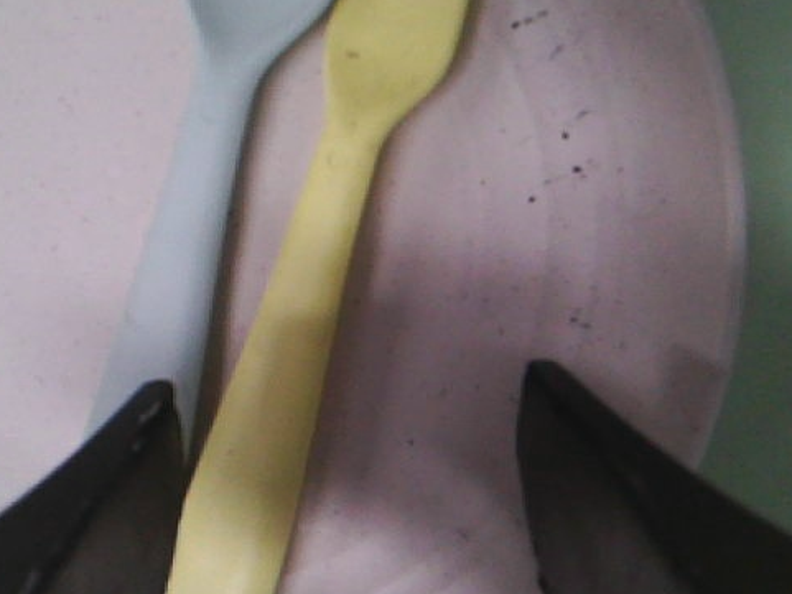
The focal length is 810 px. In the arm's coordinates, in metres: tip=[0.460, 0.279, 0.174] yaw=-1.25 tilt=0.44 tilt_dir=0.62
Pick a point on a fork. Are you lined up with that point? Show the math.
Fork: at (397, 20)
Going straight down, the gripper lands at: (389, 390)
Gap right in the picture ≈ 0.005 m
Gap up in the picture ≈ 0.068 m
Picture right, in the arm's axes = (cos(yaw), sin(yaw)) = (cos(-1.25), sin(-1.25)) = (0.315, -0.949)
Picture up, in the arm's axes = (-sin(yaw), cos(yaw)) = (0.949, 0.315)
Move = gap right × picture right + gap up × picture up = 0.005 × (0.315, -0.949) + 0.068 × (0.949, 0.315) = (0.066, 0.017) m
New position = tip + move = (0.460, 0.279) + (0.066, 0.017) = (0.526, 0.296) m
Distance to move = √(0.066² + 0.017²) = 0.068 m
Lined up (within 0.02 m)? 0.068 ≥ 0.02, so no
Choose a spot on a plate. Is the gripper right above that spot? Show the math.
Plate: at (554, 218)
Going straight down, the gripper lands at: (389, 390)
Gap right in the picture ≈ 0.032 m
Gap up in the picture ≈ 0.032 m
Picture right, in the arm's axes = (cos(yaw), sin(yaw)) = (cos(-1.25), sin(-1.25)) = (0.315, -0.949)
Picture up, in the arm's axes = (-sin(yaw), cos(yaw)) = (0.949, 0.315)
Move = gap right × picture right + gap up × picture up = 0.032 × (0.315, -0.949) + 0.032 × (0.949, 0.315) = (0.040, -0.020) m
New position = tip + move = (0.460, 0.279) + (0.040, -0.020) = (0.500, 0.259) m
Distance to move = √(0.040² + (-0.020)²) = 0.045 m
Lined up (within 0.02 m)? 0.045 ≥ 0.02, so no
